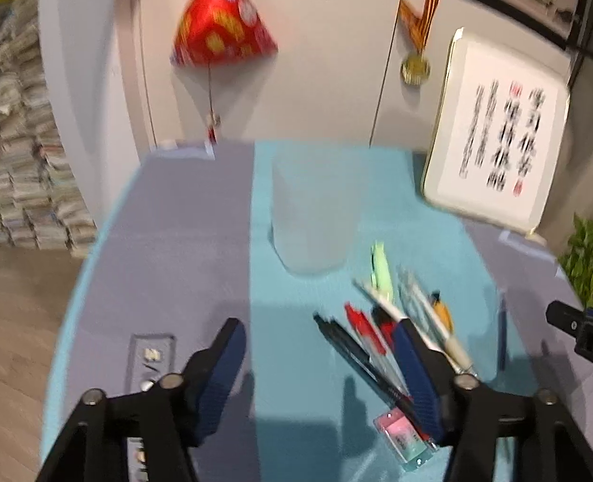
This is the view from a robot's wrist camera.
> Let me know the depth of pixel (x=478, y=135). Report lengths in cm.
29.3
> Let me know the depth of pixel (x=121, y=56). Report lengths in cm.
41.2
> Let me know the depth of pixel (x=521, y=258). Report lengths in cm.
28.5
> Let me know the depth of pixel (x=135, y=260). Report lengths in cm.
25.6
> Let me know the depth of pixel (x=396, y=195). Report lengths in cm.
35.0
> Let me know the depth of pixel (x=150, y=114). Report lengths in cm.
56.9
